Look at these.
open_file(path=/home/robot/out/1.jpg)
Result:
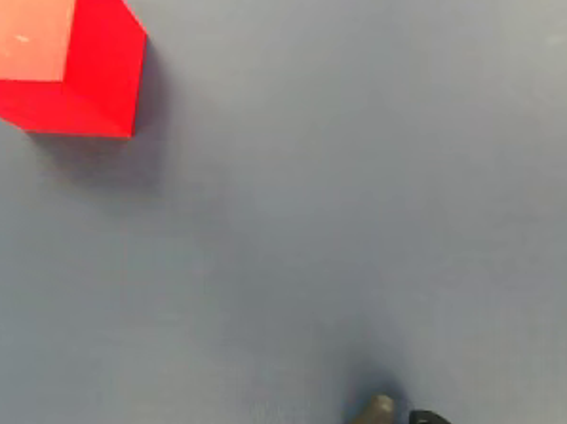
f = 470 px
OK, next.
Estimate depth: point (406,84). 15.7 centimetres
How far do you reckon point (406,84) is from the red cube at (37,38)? 10.7 centimetres
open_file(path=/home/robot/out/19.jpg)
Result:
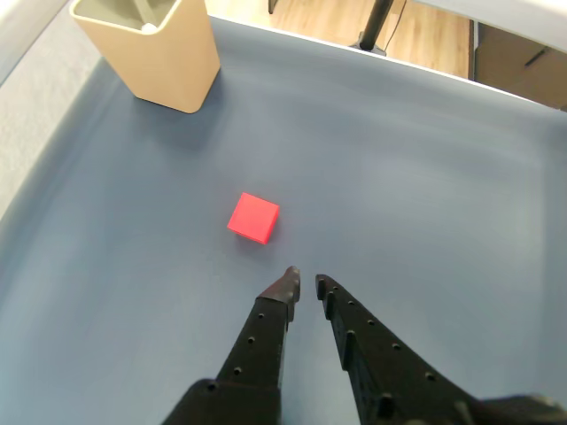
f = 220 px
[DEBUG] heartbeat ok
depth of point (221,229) 27.0 centimetres
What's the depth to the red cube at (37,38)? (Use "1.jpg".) 13.9 centimetres
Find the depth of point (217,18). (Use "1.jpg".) 17.3 centimetres
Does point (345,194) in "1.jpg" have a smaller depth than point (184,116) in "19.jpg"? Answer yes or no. yes
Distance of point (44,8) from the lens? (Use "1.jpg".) 14.1 centimetres
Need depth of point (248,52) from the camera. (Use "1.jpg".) 16.8 centimetres
